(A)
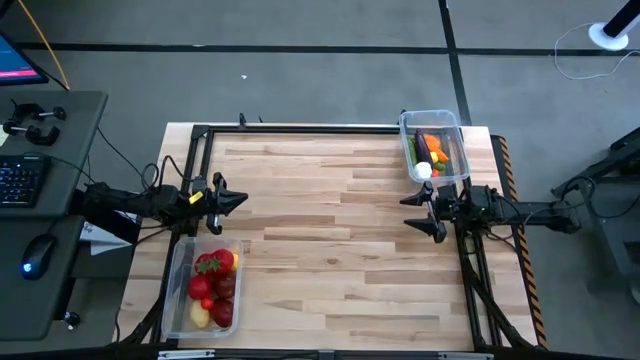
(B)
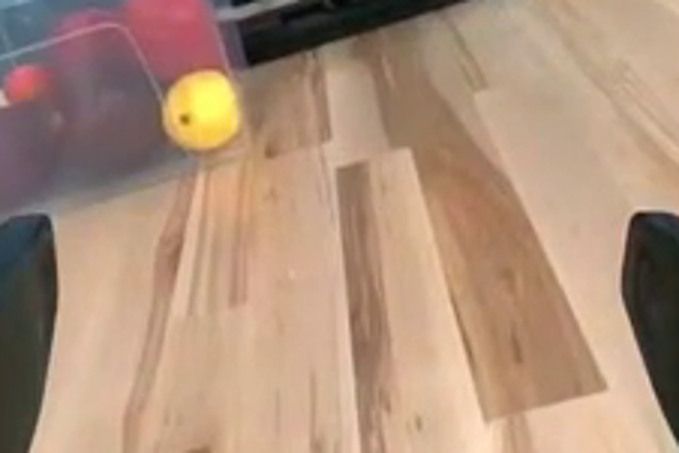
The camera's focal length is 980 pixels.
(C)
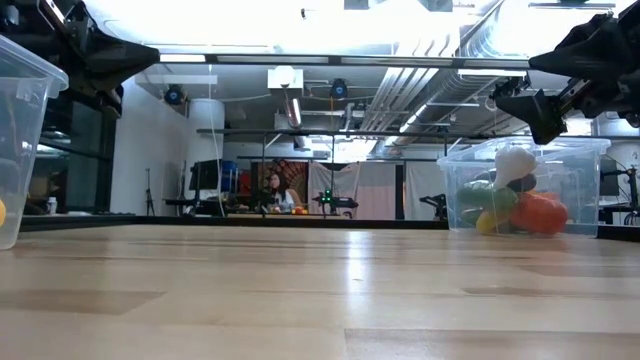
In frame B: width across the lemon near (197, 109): 5cm
